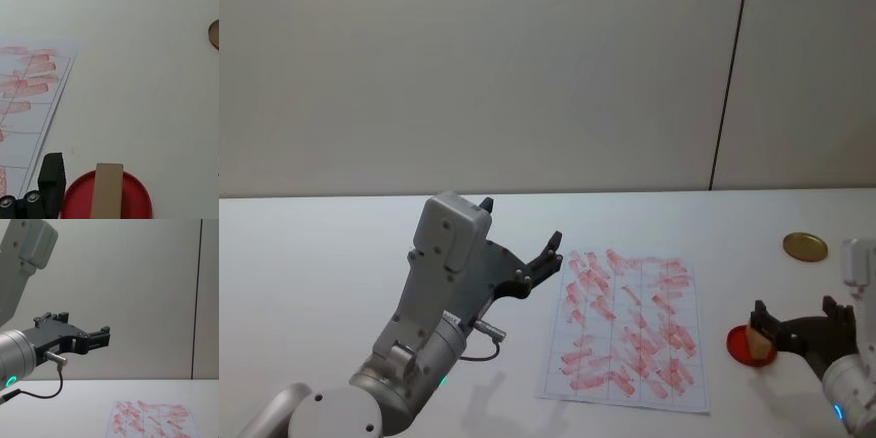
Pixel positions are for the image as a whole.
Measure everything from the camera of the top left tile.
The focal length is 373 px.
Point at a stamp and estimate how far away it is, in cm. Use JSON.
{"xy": [108, 201], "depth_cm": 23.5}
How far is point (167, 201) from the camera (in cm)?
27.8
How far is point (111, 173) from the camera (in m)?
0.249
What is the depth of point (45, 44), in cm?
39.9
